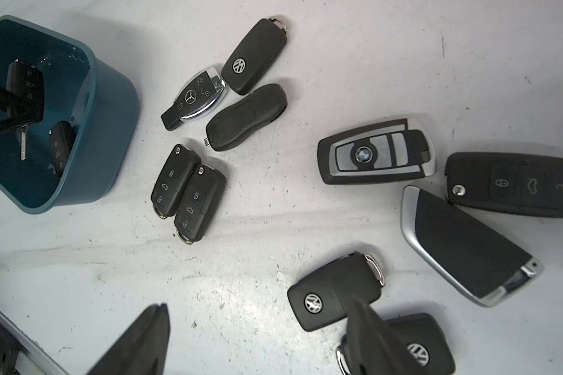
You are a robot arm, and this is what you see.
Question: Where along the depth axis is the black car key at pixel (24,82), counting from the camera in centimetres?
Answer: 31.4

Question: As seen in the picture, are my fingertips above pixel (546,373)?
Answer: yes

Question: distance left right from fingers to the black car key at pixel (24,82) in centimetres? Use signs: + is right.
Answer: -26.4

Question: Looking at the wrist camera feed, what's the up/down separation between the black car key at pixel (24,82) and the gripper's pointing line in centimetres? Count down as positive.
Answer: -2.4

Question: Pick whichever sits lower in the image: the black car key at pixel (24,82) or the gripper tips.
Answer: the gripper tips

